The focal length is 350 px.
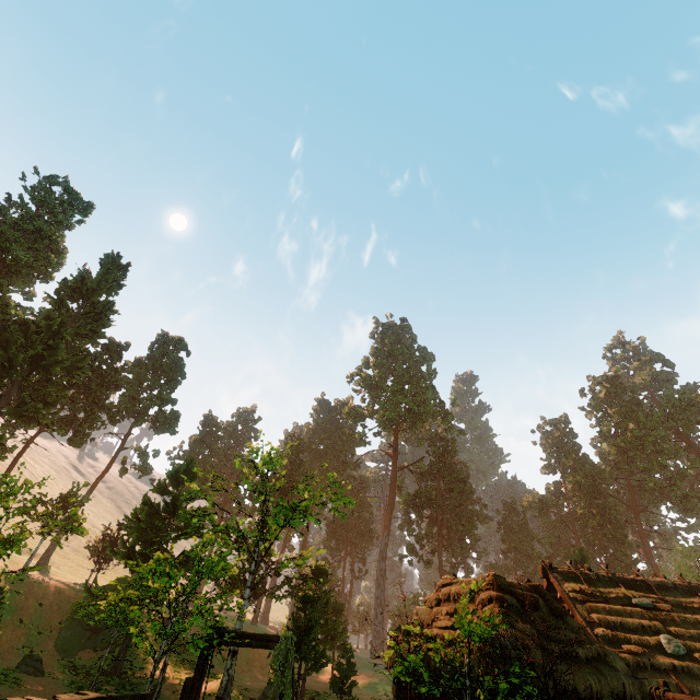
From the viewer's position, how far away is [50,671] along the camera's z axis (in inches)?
866

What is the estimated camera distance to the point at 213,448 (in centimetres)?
5331

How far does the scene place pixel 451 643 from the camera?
517 inches

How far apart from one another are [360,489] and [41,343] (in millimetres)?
49251

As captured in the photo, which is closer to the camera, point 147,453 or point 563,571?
point 563,571

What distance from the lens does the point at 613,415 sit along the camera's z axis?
180 ft

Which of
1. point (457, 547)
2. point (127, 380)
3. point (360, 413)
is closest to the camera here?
point (127, 380)

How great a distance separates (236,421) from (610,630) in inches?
2254

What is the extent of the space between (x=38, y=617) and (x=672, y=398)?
77741mm

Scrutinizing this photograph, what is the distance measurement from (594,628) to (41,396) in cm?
4787

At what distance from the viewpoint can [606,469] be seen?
61.8 metres

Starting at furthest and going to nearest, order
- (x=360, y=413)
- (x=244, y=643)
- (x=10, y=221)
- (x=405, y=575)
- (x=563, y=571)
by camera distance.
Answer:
(x=405, y=575) > (x=360, y=413) > (x=10, y=221) > (x=563, y=571) > (x=244, y=643)

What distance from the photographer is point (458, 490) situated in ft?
162

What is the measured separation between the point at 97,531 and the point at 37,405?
153ft

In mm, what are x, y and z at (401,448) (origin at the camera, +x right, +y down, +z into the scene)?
(11355, 21635, 76500)

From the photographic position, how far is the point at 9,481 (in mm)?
16469

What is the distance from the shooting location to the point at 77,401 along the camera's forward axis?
3906 cm

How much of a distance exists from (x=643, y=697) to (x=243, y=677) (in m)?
29.9

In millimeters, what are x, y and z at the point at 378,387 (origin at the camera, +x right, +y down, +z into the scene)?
(4992, 6499, 60281)

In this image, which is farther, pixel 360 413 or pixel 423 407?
pixel 360 413

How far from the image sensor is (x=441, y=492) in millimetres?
54000

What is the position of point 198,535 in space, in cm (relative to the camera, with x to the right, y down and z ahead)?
(-1238, 1515, 2861)
